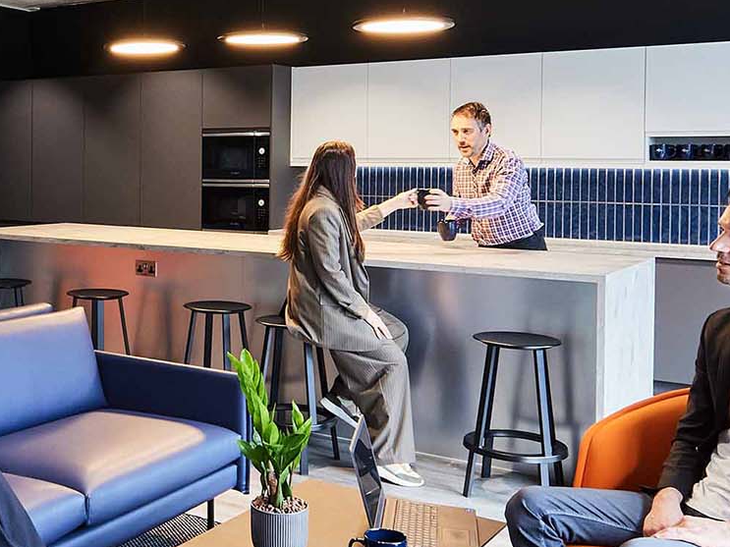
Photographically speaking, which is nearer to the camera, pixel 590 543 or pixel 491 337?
pixel 590 543

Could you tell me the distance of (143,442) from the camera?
3822 millimetres

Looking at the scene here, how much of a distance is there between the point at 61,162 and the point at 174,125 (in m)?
1.34

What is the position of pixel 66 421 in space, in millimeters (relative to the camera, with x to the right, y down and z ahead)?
(-1170, 587, 4058)

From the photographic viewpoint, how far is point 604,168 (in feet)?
24.8

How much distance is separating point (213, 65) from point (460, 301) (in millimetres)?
4486

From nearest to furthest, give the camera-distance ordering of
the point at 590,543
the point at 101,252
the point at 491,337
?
the point at 590,543
the point at 491,337
the point at 101,252

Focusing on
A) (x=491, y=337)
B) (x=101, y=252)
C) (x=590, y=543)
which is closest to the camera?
(x=590, y=543)

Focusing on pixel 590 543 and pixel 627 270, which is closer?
pixel 590 543

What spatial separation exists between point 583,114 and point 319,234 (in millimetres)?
3215

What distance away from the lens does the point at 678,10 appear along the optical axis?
731cm

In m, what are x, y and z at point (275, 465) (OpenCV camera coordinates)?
(-0.23, 0.47, 2.67)

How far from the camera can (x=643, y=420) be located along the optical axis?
3403 mm

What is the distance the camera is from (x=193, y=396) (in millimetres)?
4267

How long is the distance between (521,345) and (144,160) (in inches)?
201

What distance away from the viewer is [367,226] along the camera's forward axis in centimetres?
666

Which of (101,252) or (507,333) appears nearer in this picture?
(507,333)

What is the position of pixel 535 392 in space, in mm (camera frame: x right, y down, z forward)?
(747, 539, 5286)

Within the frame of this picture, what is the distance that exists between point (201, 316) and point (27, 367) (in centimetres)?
213

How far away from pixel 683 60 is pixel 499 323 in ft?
9.06

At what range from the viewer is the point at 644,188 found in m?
7.61

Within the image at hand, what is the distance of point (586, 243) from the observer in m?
6.78

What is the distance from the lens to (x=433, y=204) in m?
5.54
